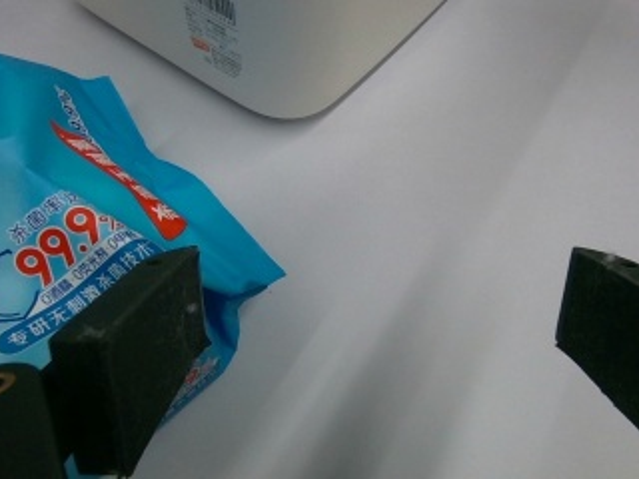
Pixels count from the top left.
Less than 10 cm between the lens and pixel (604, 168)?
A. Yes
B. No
B
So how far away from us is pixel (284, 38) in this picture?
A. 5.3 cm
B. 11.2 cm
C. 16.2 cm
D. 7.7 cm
C
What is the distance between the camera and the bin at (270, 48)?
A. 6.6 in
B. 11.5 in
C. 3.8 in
A
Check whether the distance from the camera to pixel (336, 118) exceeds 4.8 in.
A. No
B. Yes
B
